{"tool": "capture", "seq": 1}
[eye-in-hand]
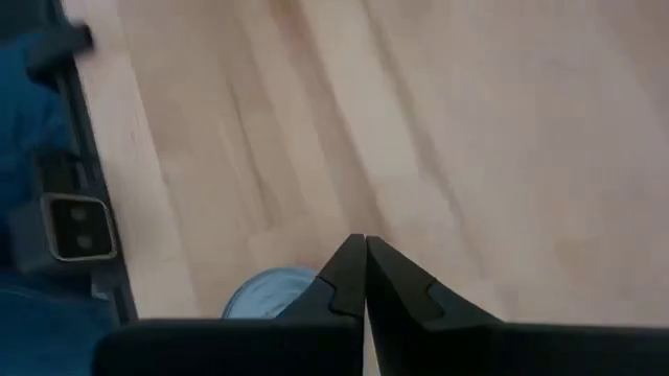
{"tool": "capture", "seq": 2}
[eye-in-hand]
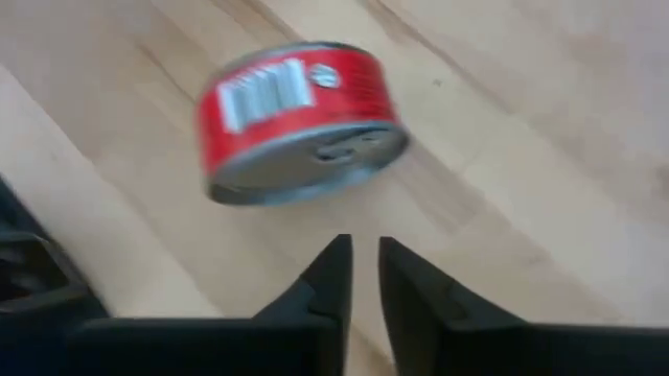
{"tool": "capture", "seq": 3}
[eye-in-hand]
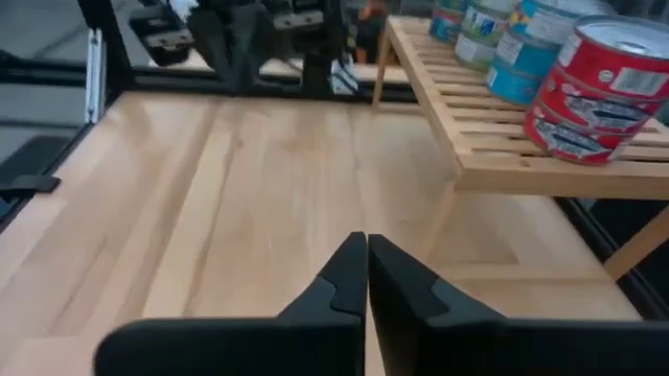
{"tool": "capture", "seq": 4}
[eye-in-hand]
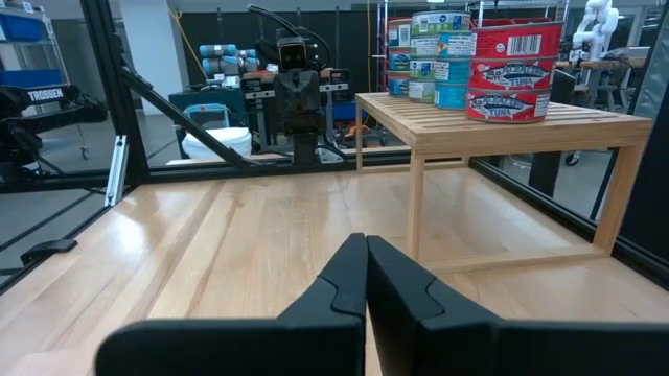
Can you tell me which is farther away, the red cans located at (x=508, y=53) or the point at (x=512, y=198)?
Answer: The point at (x=512, y=198).
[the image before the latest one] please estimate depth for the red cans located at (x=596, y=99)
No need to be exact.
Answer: About 26 centimeters.
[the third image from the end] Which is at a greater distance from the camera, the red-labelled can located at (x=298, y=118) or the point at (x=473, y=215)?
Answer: The point at (x=473, y=215).
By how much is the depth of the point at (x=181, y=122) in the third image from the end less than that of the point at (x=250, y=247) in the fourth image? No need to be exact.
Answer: 27 centimeters.
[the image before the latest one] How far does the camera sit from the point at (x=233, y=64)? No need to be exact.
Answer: About 29 centimeters.
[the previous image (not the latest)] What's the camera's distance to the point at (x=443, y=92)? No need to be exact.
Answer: About 37 centimeters.
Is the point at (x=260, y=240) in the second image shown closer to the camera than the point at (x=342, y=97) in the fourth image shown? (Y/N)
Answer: Y.
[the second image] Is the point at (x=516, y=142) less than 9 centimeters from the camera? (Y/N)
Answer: N.
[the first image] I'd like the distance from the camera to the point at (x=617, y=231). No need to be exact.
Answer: About 21 centimeters.
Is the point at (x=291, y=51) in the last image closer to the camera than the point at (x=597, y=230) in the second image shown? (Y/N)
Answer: N.
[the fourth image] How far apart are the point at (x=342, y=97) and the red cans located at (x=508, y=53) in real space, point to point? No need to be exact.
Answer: About 32 centimeters.
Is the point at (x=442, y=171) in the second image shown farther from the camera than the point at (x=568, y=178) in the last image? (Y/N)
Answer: N.
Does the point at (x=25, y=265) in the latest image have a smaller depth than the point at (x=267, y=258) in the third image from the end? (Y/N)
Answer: N.
